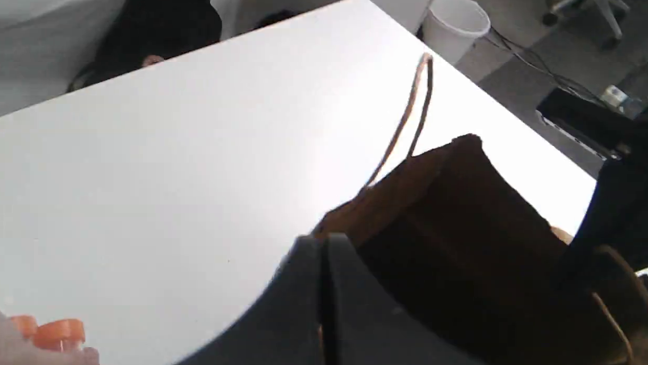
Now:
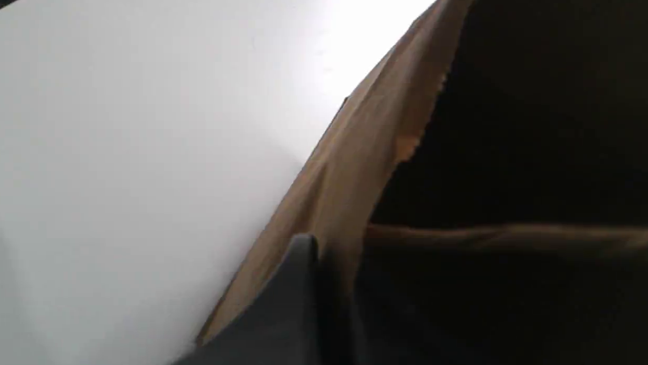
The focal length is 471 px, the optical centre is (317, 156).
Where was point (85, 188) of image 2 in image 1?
[137, 187]
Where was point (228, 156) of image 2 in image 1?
[237, 182]
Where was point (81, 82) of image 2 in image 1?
[149, 125]
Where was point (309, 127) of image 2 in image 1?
[300, 173]
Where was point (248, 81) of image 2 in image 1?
[261, 138]
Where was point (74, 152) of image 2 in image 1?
[135, 165]
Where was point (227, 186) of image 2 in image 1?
[233, 201]
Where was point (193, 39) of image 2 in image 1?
[227, 109]
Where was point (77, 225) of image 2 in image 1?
[127, 208]
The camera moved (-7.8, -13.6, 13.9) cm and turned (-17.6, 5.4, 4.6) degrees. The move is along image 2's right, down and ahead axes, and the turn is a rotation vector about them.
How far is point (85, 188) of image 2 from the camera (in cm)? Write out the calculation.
In image 1: (137, 187)
Lens distortion: small
Corrected for the turn = (137, 187) rotated by (17.6, -5.4, -4.6) degrees = (76, 56)
Parallax in y = 56 − 188 = -132 px
Pixels from centre = 56 − 156 = -100 px
Depth = (focal length × move down − pixels from centre × move ahead) ÷ parallax = (471 × (-13.6) − (-100) × 13.9) ÷ (-132) = (-6405.6 − (-1390)) ÷ (-132) = -5015.6 ÷ (-132) = 38.0 cm
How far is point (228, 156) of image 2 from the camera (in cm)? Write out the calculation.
In image 1: (237, 182)
Lens distortion: small
Corrected for the turn = (237, 182) rotated by (17.6, -5.4, -4.6) degrees = (184, 42)
Parallax in y = 42 − 156 = -114 px
Pixels from centre = 42 − 156 = -114 px
Depth = (focal length × move down − pixels from centre × move ahead) ÷ parallax = (471 × (-13.6) − (-114) × 13.9) ÷ (-114) = (-6405.6 − (-1584.6)) ÷ (-114) = -4821 ÷ (-114) = 42.3 cm
